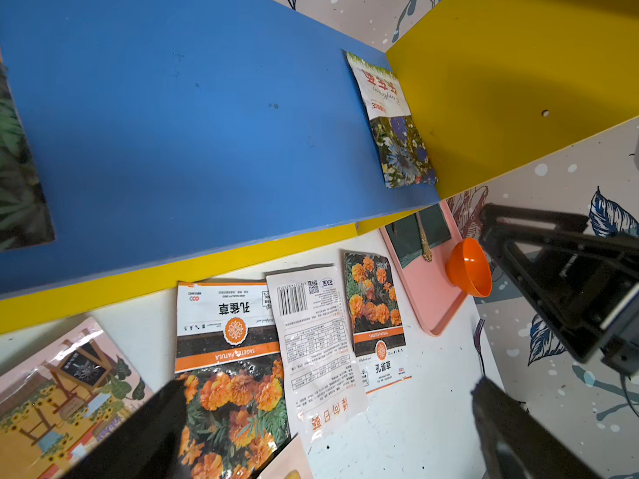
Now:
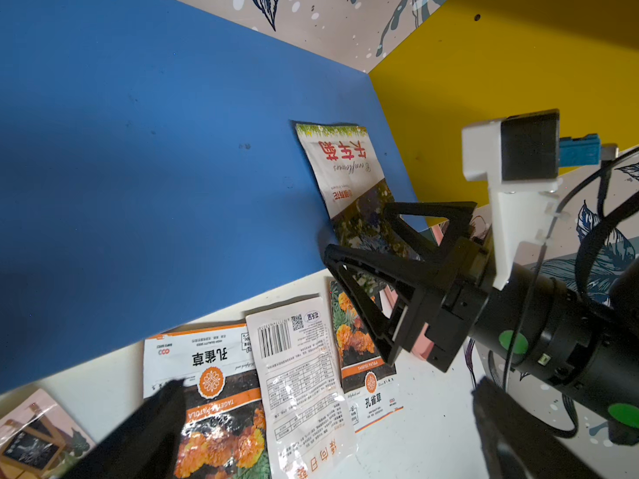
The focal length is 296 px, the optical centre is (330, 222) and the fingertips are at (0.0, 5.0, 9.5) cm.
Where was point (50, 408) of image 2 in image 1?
[99, 334]
